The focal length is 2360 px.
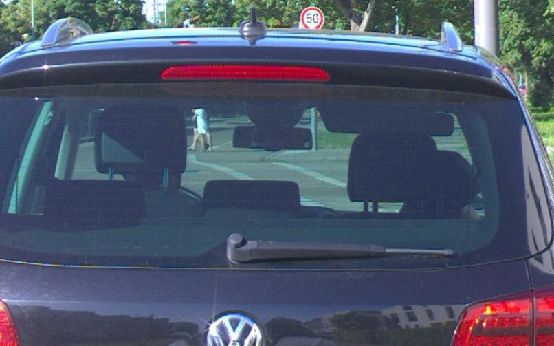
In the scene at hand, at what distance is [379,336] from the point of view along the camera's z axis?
15.4ft

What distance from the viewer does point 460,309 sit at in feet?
15.5

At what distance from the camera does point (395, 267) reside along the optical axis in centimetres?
479

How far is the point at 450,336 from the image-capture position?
4.69 meters

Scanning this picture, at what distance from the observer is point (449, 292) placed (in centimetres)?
470

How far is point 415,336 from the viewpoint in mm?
4679

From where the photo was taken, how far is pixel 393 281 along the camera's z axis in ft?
15.6

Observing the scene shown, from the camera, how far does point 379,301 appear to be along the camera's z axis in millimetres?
4708

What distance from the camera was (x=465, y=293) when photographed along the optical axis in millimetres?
4762
